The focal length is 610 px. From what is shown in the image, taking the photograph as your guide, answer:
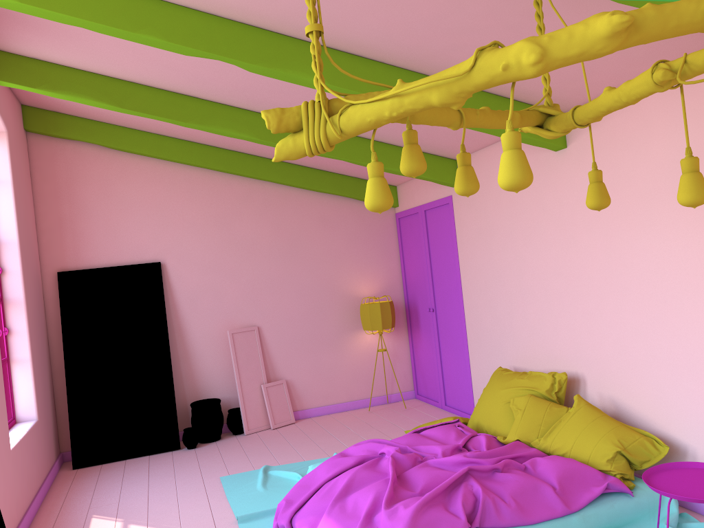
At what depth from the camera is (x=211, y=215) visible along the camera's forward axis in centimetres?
767

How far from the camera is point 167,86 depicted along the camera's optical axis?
5.63 meters

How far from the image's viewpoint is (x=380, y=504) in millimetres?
3882

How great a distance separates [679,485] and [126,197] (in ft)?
20.9

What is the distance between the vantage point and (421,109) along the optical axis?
1.92 meters

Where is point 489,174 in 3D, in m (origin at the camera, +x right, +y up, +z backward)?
(1.37, 0.97, -6.08)

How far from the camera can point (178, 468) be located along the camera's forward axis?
632 cm

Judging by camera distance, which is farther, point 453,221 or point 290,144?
point 453,221

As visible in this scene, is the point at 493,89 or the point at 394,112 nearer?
the point at 394,112

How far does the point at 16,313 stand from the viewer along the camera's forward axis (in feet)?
19.8

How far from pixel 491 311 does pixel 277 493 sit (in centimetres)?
277

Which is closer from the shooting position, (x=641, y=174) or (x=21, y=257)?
(x=641, y=174)

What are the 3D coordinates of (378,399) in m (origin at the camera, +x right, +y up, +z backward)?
(0.36, -1.74, -8.26)

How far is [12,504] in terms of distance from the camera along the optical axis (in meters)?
4.74

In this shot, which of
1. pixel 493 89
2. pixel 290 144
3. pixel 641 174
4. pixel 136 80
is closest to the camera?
pixel 290 144

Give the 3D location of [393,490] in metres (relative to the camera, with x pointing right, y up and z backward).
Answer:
(0.27, -1.43, -3.98)

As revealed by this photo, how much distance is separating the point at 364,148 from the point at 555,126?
3704mm

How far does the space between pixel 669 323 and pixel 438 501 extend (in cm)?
198

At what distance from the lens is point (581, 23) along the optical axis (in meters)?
1.61

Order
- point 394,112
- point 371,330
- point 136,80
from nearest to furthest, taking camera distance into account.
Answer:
point 394,112, point 136,80, point 371,330

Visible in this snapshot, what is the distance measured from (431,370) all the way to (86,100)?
5.05 m

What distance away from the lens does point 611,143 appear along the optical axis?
4468mm

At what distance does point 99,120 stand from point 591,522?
6.49 m
